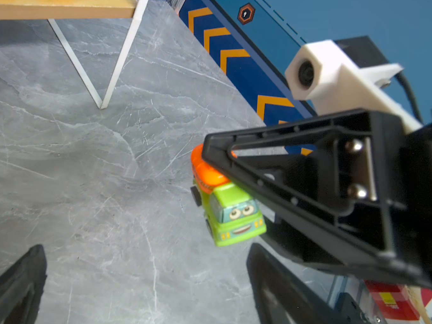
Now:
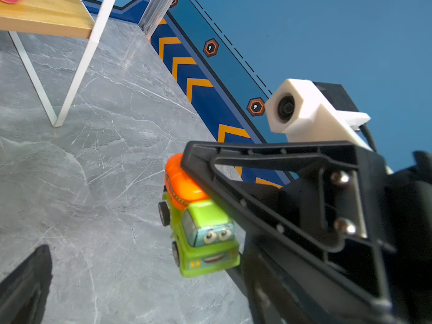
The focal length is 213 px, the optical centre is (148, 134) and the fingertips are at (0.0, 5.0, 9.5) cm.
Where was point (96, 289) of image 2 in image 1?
[153, 251]
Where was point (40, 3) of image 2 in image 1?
out of view
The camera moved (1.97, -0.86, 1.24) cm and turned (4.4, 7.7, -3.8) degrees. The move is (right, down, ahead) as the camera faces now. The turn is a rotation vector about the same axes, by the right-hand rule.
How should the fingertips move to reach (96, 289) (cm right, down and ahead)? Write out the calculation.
Match in image 1: (153, 251)
Lens distortion: small
With the camera's turn undone = (153, 251) rotated by (-4.4, -7.7, 3.8) degrees = (115, 274)
Shift in x = 115 - 96 = 19 px
Pixels from centre = 115 - 148 = -33 px
Depth = (focal length * move right - pixels from centre * move ahead) / shift = (213 * 1.97 - (-33) * 1.24) / 19 = (419.61 - (-40.92)) / 19 = 460.53 / 19 = 24.2 cm
Right of the camera: about -6.0 cm
Down from the camera: about 16.4 cm
From the fingertips = (right, down, depth) - fingertips = (-6.0, 16.4, 24.2) - (0.0, 5.0, 9.5) = (-6.0, 11.4, 14.7) cm
Between the fingers? no
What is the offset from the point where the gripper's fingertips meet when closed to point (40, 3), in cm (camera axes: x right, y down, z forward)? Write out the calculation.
Match in image 1: out of view, so can't triangulate
Depth: about 18.7 cm
Right of the camera: about -9.5 cm
Down from the camera: about -10.8 cm
From the fingertips = (right, down, depth) - fingertips = (-9.5, -10.8, 18.7) - (0.0, 5.0, 9.5) = (-9.5, -15.8, 9.2) cm
Between the fingers? no
